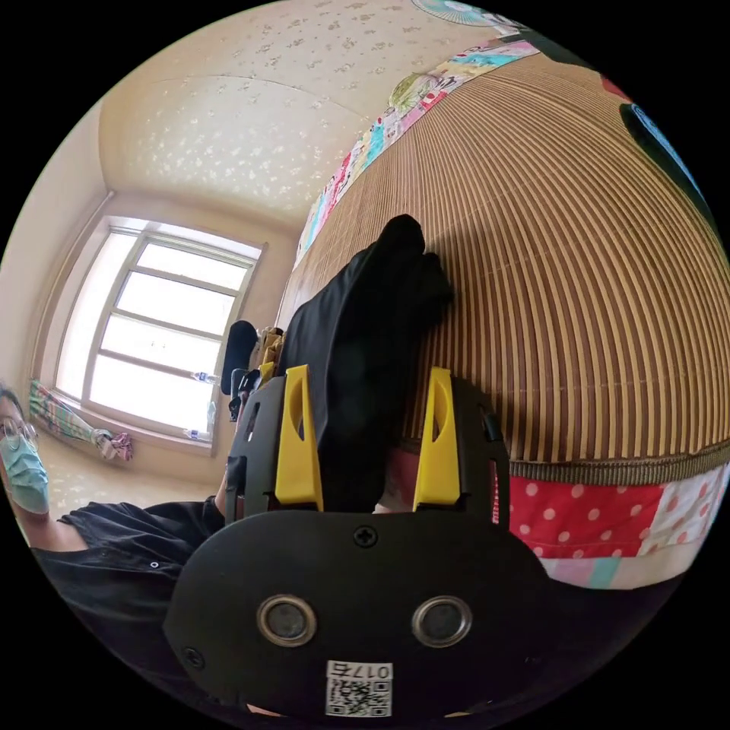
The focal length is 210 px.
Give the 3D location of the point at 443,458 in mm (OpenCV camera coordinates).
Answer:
(28, 30, 70)

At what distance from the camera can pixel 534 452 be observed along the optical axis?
0.09 metres

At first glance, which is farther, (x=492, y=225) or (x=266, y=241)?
(x=266, y=241)

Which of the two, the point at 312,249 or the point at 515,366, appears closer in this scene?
the point at 515,366

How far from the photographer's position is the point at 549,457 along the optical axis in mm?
83

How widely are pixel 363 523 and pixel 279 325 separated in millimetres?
1146

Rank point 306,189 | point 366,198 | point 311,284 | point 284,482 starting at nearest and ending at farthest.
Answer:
point 284,482 < point 366,198 < point 311,284 < point 306,189

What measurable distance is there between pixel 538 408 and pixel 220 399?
1757mm

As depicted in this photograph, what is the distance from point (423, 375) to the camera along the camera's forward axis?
0.18 meters

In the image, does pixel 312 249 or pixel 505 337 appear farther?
pixel 312 249

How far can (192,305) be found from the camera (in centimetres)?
141.9

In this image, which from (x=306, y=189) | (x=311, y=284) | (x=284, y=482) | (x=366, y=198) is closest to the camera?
(x=284, y=482)

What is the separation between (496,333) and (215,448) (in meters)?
1.78

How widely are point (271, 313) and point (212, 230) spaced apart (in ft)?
3.25

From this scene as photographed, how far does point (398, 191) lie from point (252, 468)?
44.3 cm

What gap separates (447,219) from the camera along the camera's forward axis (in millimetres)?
185

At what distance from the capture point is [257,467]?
2.62 inches

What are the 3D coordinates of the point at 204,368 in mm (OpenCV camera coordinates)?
(-1314, -48, 1452)

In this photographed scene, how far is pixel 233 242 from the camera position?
4.717 ft

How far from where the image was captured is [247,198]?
48.89 inches

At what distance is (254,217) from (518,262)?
218.8 centimetres

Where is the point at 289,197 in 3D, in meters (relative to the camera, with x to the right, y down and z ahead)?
(-0.592, -1.372, 1.260)

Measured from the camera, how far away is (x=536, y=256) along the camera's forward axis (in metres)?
0.10
